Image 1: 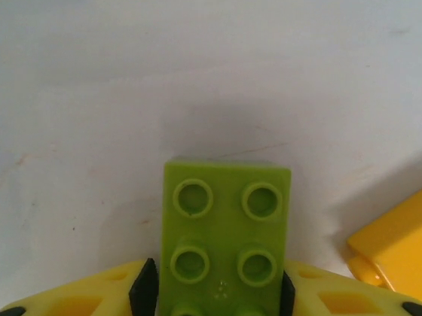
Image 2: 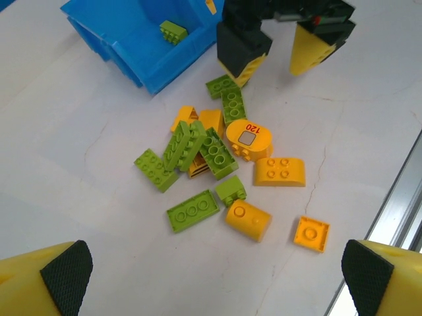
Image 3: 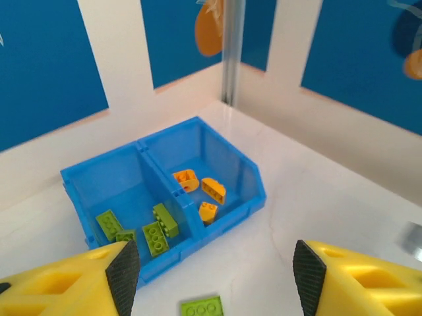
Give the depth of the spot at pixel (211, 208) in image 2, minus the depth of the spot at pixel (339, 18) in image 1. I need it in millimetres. 239 mm
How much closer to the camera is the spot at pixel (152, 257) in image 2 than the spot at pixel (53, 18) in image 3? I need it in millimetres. 114 mm
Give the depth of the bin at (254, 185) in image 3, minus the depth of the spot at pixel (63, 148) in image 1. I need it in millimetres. 413 mm
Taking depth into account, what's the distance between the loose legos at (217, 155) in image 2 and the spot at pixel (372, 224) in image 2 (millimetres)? 190 mm
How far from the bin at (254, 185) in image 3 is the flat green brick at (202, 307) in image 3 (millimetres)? 227 mm
